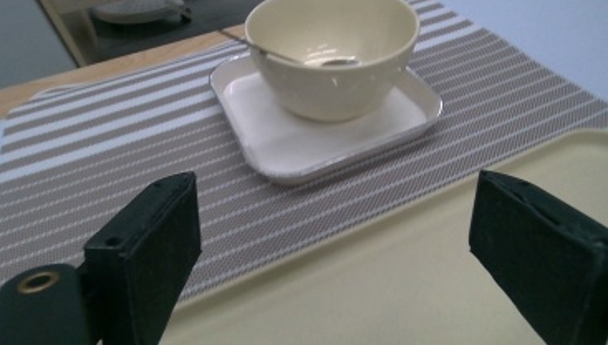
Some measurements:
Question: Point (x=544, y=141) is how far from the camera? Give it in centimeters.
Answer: I'd estimate 23.7 cm.

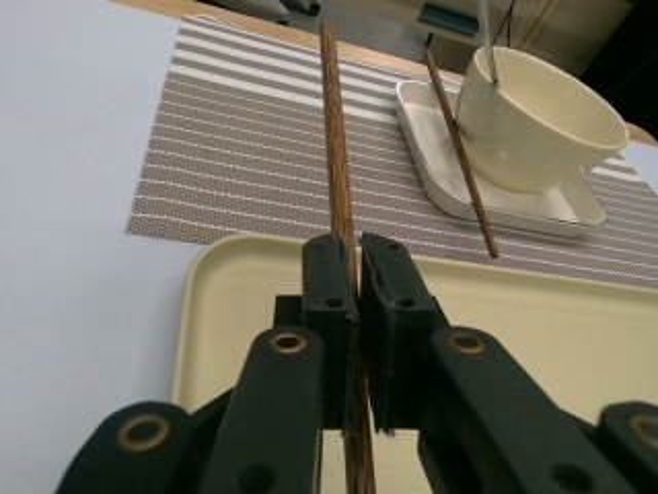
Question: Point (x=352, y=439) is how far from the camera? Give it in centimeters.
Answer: I'd estimate 8.6 cm.

